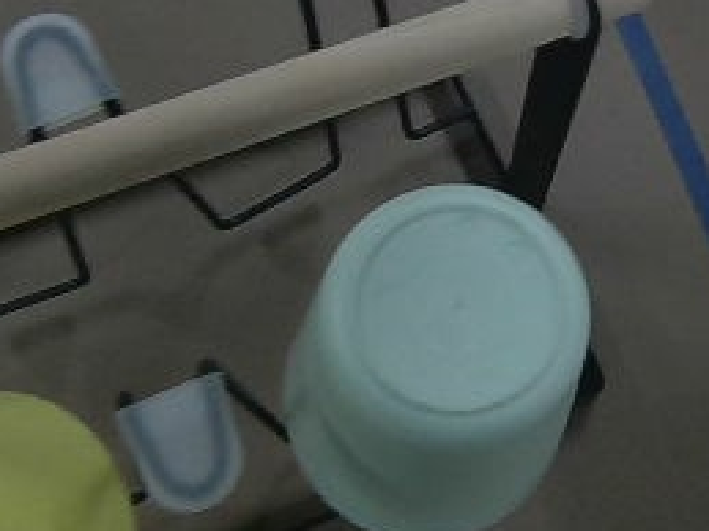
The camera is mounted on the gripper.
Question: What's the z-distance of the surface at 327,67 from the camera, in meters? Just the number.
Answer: 0.26

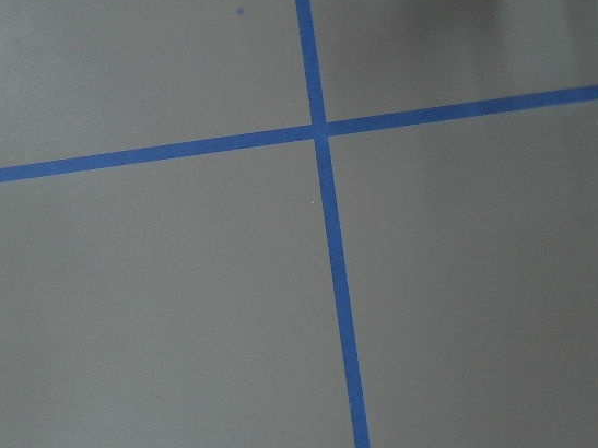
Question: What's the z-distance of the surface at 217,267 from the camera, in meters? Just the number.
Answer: 0.35

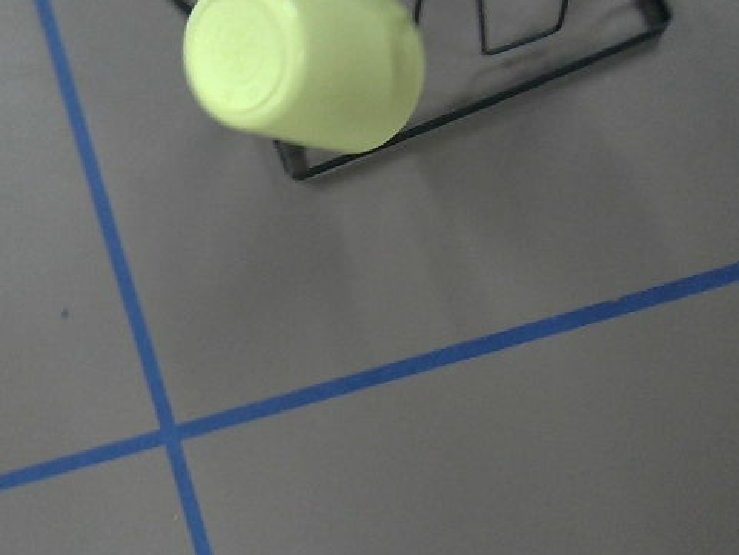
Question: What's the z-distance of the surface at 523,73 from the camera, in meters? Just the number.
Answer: 0.39

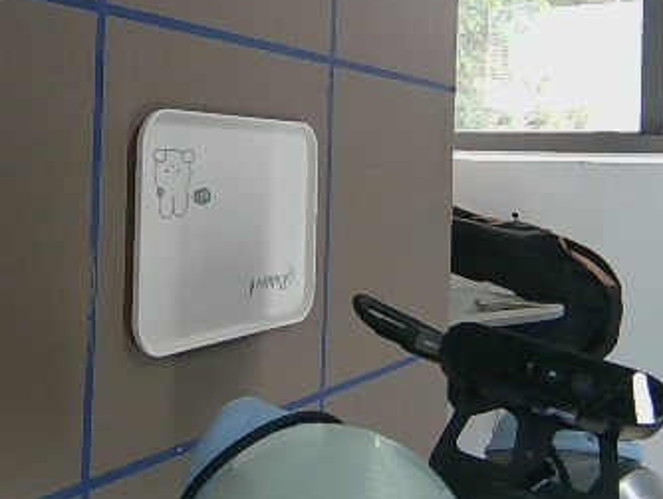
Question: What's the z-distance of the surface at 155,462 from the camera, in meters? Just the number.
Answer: 0.85

